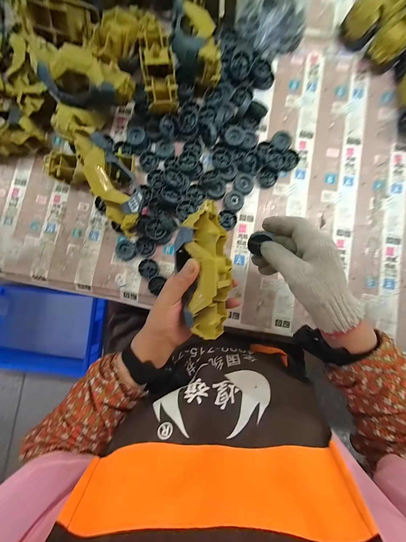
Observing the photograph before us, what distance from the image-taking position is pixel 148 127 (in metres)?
0.42

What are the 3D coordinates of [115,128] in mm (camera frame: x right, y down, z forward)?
(-186, -301, 433)

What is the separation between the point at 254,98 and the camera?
42.0 centimetres

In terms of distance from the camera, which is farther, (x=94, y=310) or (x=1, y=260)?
(x=94, y=310)

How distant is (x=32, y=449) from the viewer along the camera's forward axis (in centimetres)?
27.7

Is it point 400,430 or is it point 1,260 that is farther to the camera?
point 1,260

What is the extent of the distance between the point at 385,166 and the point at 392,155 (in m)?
0.03

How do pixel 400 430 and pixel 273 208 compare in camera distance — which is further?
pixel 273 208

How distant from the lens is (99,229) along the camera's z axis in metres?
0.41

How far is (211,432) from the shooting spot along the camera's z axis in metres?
0.23

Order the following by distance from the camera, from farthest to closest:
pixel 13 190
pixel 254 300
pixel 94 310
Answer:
pixel 94 310 → pixel 13 190 → pixel 254 300

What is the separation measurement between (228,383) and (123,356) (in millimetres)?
153

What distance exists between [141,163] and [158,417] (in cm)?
42.9

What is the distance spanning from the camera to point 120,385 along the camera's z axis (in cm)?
27.5

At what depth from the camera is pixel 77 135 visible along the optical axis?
0.32m

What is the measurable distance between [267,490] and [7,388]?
5.293 feet

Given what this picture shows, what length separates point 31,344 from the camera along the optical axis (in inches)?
45.34

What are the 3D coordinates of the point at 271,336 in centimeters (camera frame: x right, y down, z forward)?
(13.2, 12.6, 39.3)

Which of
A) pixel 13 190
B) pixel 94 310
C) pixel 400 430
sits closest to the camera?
pixel 400 430

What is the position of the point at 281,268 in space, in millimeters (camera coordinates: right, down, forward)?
(104, -3, 270)

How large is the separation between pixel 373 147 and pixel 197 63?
37.7 cm

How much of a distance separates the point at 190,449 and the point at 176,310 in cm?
14.4

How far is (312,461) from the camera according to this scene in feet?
0.63
